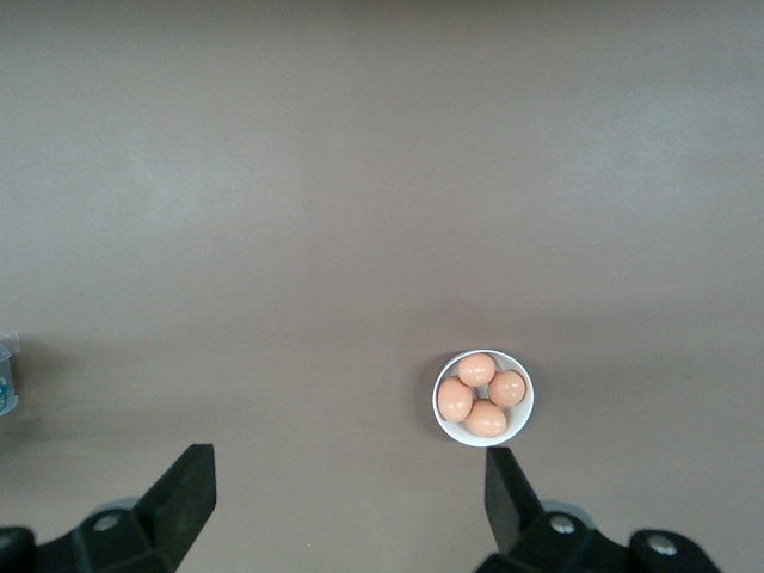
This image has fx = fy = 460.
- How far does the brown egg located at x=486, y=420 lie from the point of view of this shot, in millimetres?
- about 529 millimetres
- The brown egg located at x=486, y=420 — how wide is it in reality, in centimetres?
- about 4.5 centimetres
